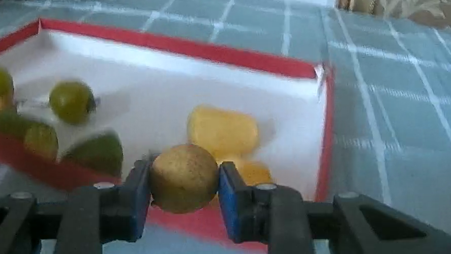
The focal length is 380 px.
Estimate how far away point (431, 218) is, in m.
0.215
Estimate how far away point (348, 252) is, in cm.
6.9
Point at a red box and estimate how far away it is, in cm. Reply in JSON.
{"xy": [326, 126], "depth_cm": 26.2}
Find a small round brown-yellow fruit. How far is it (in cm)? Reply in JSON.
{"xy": [183, 178], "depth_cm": 12.9}
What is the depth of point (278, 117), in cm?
31.8
